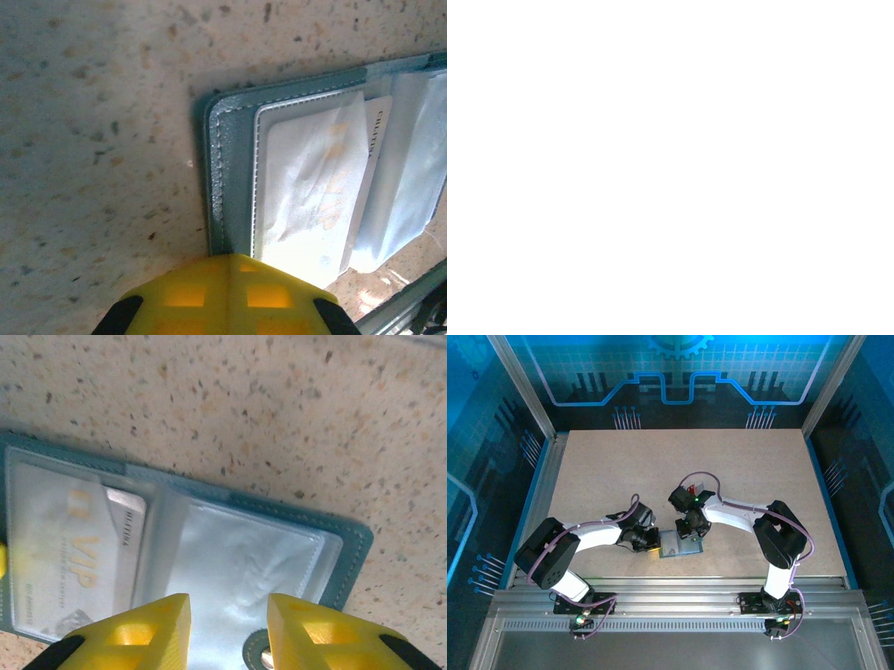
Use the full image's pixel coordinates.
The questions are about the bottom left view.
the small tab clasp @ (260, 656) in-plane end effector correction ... 15 mm right, then 49 mm down.
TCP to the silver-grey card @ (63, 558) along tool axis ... 35 mm.
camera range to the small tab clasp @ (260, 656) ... 128 mm.
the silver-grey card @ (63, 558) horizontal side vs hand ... Left.
